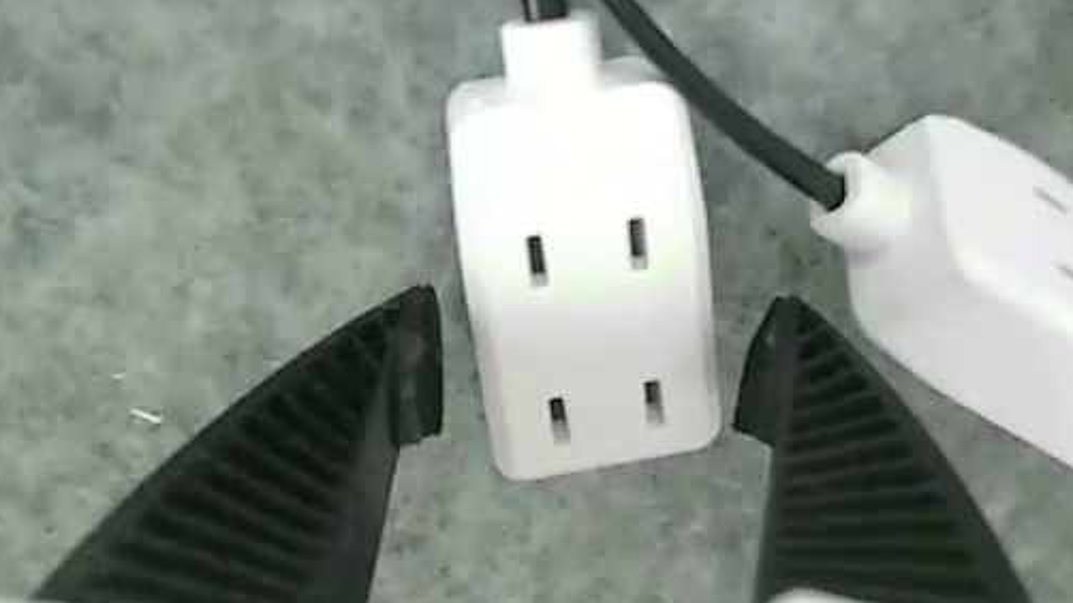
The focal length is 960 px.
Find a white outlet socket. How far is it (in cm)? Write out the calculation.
Position in the image: (586, 274)
Opposite edges: (552, 23), (615, 465)
Span in the image = √((615 − 552)² + (465 − 23)²) = 446 px
Physical span ≈ 5.8 cm
Distance from the camera = focal length × physical span / span in the image = 960 × 5.8 / 446 = 12.5 cm
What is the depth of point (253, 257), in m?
0.13
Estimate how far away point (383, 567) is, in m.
0.15
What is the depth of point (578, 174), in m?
0.11
